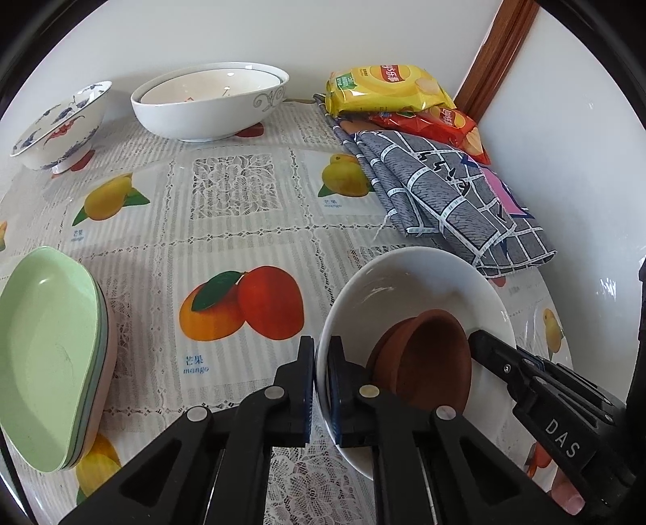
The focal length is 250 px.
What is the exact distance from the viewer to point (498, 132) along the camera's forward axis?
37.1 centimetres

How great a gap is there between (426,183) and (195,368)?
0.223 metres

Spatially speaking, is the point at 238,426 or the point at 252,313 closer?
the point at 238,426

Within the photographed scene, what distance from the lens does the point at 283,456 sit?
11.9 cm

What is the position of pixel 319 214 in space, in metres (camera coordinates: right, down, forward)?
(0.001, -0.058, 0.212)

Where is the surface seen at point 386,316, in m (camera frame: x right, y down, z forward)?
(0.038, 0.020, 0.136)

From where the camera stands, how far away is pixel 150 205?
0.582ft

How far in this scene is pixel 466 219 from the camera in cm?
16.5

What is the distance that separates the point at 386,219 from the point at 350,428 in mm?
197

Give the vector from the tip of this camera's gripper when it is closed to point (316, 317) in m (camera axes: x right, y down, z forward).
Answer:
(-0.001, -0.010, 0.036)

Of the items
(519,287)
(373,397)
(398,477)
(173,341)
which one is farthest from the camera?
(519,287)

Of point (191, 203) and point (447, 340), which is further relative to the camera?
point (191, 203)

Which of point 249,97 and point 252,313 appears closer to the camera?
point 252,313

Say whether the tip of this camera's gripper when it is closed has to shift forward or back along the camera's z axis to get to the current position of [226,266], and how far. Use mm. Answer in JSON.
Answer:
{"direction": "forward", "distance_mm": 38}

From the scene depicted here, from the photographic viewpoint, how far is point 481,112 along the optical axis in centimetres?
38.4

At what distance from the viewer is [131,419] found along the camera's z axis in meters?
0.103

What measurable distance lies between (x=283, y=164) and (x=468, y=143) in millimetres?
288

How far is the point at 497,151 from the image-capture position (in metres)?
0.394

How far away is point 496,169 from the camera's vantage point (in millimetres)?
412

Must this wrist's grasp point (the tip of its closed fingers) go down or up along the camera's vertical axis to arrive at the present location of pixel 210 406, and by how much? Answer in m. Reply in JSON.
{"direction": "down", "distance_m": 0.039}

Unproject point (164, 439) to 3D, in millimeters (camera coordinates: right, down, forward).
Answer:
(-44, 46, 50)

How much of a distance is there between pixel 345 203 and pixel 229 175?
4.50 inches

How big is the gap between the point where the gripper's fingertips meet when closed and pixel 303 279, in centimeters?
6.1

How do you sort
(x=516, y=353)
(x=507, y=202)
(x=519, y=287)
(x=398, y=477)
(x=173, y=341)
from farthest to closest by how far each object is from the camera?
1. (x=507, y=202)
2. (x=519, y=287)
3. (x=173, y=341)
4. (x=516, y=353)
5. (x=398, y=477)

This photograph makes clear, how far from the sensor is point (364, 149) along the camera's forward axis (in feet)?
0.780

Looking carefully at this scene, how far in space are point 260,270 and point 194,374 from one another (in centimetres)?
8.5

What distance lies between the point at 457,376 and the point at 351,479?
90 millimetres
